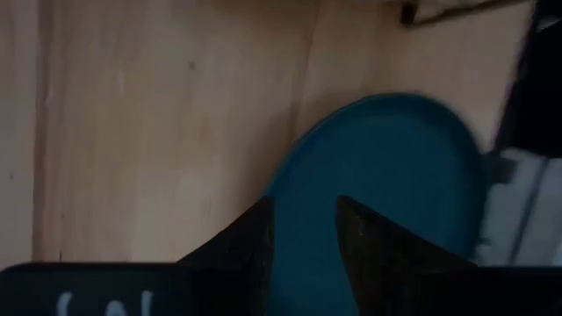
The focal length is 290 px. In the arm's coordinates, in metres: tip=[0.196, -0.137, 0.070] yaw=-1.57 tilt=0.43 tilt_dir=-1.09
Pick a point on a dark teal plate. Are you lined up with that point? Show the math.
Dark teal plate: at (386, 176)
Going straight down, the gripper lands at: (250, 171)
Gap right in the image ≈ 0.105 m
Gap up in the image ≈ -0.010 m
Image right, in the arm's axes = (cos(yaw), sin(yaw)) = (cos(-1.57), sin(-1.57)) = (0.001, -1.000)
Image up, in the arm's axes = (-sin(yaw), cos(yaw)) = (1.000, 0.001)
Move = gap right × image right + gap up × image up = 0.105 × (0.001, -1.000) + (-0.010) × (1.000, 0.001) = (-0.010, -0.105) m
New position = tip + move = (0.196, -0.137) + (-0.010, -0.105) = (0.186, -0.242) m
Distance to move = √((-0.010)² + (-0.105)²) = 0.105 m
Lined up (within 0.02 m)? 0.105 ≥ 0.02, so no
